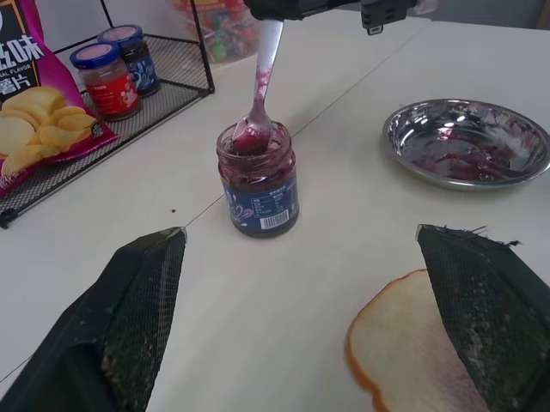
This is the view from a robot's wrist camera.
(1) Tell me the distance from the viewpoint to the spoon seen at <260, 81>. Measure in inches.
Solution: about 9.1 in
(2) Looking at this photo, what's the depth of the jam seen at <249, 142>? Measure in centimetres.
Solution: about 23.1 cm
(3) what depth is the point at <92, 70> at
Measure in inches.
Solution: about 15.3 in
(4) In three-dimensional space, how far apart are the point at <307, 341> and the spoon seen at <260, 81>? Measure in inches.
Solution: about 6.8 in
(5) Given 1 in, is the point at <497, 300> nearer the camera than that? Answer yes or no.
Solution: no
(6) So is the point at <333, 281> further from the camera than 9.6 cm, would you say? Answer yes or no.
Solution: yes
